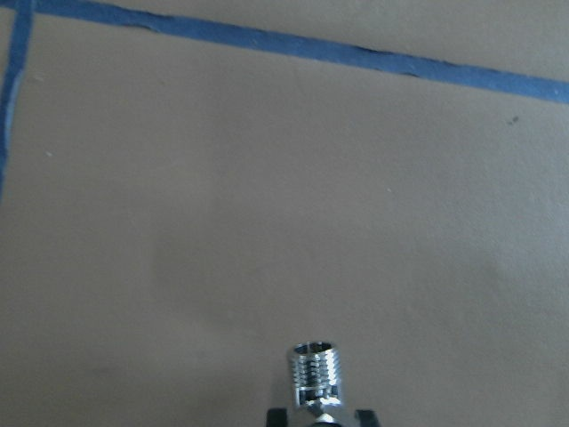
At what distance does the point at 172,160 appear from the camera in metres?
0.200

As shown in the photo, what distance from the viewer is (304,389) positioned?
159 millimetres

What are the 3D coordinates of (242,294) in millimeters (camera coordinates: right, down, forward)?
(-21, 40, 199)

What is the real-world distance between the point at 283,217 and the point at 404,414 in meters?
0.112

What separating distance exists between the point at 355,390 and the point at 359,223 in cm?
8.0

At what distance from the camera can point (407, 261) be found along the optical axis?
19.8cm

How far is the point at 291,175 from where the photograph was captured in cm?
19.9

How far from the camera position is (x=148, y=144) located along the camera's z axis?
0.200 metres

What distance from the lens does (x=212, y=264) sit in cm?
20.0

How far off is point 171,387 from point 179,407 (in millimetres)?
11

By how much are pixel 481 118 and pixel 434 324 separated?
0.333ft

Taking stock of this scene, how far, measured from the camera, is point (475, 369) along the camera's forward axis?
19.7 cm

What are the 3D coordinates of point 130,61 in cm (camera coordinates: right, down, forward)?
(-7.6, -7.3, 20.1)

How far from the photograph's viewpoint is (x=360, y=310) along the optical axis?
19.8cm

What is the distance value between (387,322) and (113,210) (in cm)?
14.3

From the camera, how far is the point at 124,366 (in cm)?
20.0

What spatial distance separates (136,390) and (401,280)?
13.9cm

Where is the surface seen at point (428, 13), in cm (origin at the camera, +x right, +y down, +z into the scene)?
(6.9, -9.6, 19.8)
